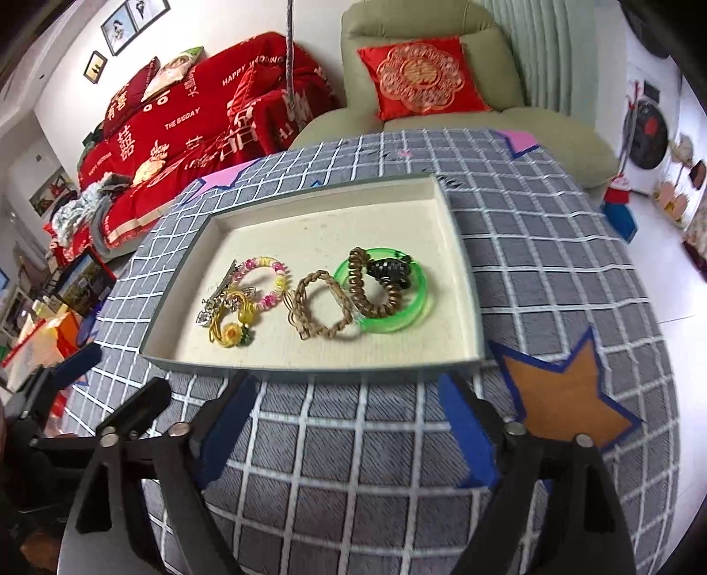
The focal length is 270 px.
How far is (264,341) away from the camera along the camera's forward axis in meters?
0.220

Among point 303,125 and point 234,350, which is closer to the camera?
point 234,350

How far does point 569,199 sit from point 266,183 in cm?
44.8

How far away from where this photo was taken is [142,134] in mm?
1226

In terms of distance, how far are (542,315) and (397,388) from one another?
0.131 meters

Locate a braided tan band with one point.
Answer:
(325, 305)

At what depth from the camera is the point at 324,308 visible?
225 millimetres

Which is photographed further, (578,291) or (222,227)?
(222,227)

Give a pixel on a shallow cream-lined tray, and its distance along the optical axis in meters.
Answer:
(248, 212), 0.319 meters

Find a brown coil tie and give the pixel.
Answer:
[358,283]

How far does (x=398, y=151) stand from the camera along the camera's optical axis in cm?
37.3

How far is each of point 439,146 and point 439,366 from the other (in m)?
0.372

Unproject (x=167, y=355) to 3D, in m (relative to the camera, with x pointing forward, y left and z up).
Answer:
(0.233, 0.185, -0.055)

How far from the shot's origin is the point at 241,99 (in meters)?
0.810

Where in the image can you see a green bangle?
(398,319)

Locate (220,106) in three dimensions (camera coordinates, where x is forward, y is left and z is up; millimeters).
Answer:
(1136, 723, 1125)

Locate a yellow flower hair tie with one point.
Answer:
(232, 332)

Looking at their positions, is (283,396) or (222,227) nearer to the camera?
(283,396)

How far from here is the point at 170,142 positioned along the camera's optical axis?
1268 mm

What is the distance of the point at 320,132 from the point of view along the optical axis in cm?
65.8

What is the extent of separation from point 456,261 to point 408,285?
0.148 ft

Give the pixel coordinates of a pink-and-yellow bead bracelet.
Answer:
[280,278]

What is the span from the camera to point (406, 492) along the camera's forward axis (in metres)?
0.133
